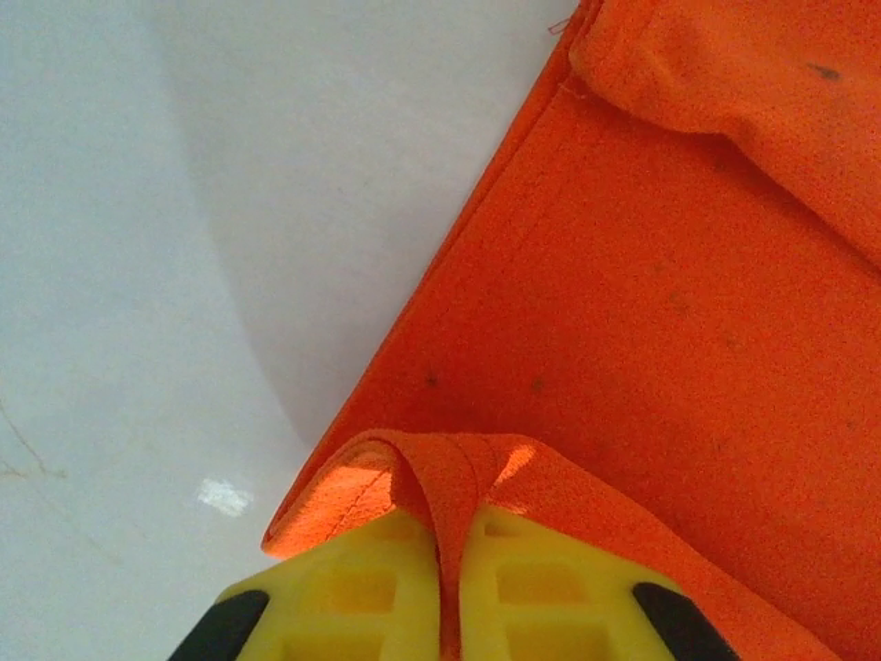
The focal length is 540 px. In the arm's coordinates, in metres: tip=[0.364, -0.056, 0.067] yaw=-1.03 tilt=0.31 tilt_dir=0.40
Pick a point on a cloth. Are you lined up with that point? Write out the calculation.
Cloth: pixel (647, 296)
Where the gripper would land: (441, 441)
Gap right in the image ≈ 0.052 m
Gap up in the image ≈ 0.036 m
Image right, in the arm's axes = (cos(yaw), sin(yaw)) = (cos(-1.03), sin(-1.03)) = (0.515, -0.857)
Image up, in the arm's axes = (-sin(yaw), cos(yaw)) = (0.857, 0.515)
Move = gap right × image right + gap up × image up = 0.052 × (0.515, -0.857) + 0.036 × (0.857, 0.515) = (0.058, -0.026) m
Target = tip + move = (0.364, -0.056) + (0.058, -0.026) = (0.422, -0.082) m
Length of the move = √(0.058² + (-0.026)²) = 0.064 m
Lined up (within 0.02 m)? 0.064 ≥ 0.02, so no
